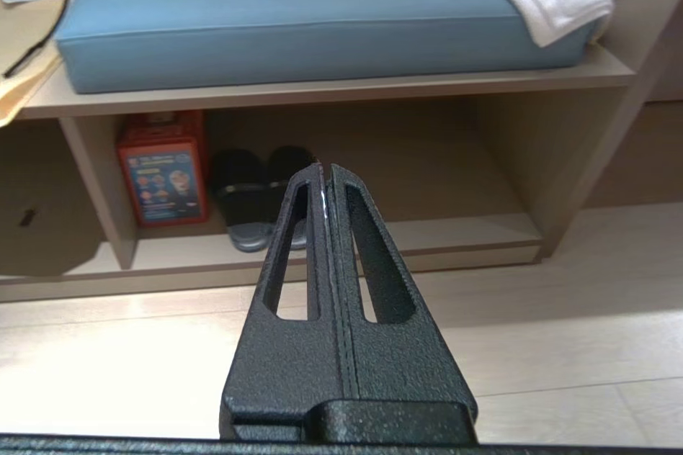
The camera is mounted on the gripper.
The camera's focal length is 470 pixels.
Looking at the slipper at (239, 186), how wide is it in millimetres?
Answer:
99
